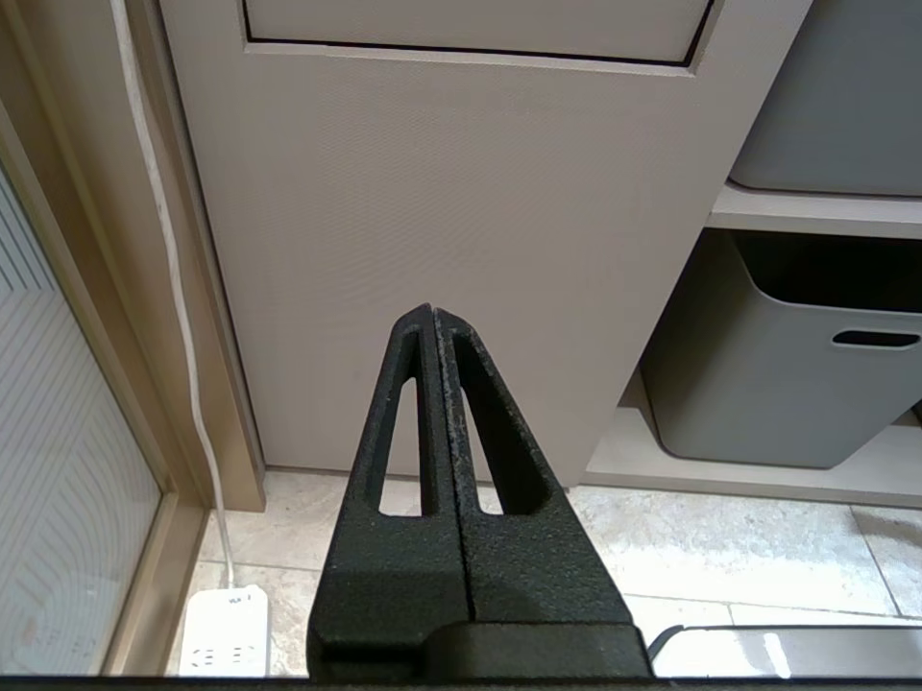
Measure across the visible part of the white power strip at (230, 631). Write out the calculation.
Real span ≈ 9.6 cm
Endpoints: (183, 631), (268, 631)
Span in pixels = 268 − 183 = 85 px
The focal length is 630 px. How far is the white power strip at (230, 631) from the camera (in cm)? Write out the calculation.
Distance from the camera = focal length × real span ÷ span in pixels = 630 × 9.6 ÷ 85 = 71.2 cm
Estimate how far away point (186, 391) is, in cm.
66.0
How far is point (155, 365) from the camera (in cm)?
63.2
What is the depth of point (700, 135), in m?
0.45
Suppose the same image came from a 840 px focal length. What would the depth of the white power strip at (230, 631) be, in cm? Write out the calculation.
Distance from the camera = focal length × real span ÷ span in pixels = 840 × 9.6 ÷ 85 = 94.9 cm
